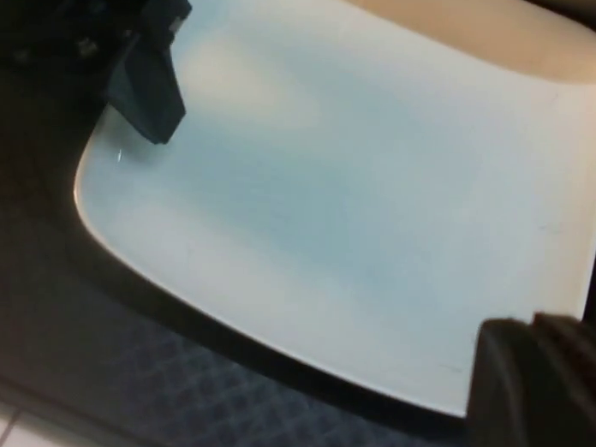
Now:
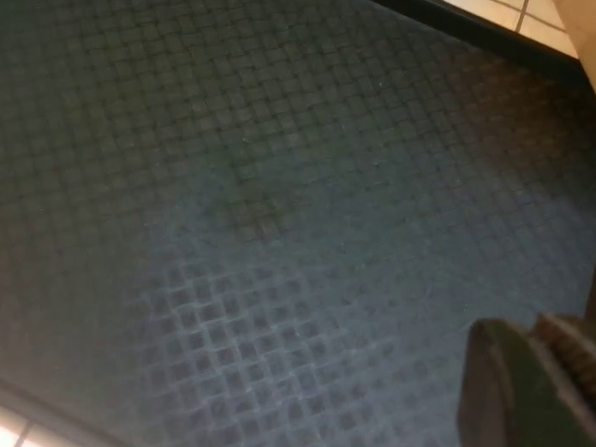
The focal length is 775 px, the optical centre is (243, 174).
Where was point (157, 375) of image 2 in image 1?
[143, 357]
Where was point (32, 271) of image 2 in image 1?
[13, 257]
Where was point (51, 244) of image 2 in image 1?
[31, 229]
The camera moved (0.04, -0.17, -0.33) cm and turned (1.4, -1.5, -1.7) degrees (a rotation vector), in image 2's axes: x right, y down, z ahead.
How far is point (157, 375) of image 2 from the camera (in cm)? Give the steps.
Same point in image 1: (143, 357)
Lens distortion: small
Without the rotation = (143, 357) rotated by (-1.4, 1.5, 1.7) degrees = (157, 374)
Shift in y = 374 - 375 = -1 px, too small to triangulate
Depth by eye ≈ 34.1 cm
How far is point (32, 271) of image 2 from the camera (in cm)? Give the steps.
Same point in image 1: (13, 257)
Lens distortion: small
Without the rotation = (13, 257) rotated by (-1.4, 1.5, 1.7) degrees = (32, 269)
Shift in y = 269 - 271 = -2 px, too small to triangulate
Depth by eye ≈ 35.4 cm
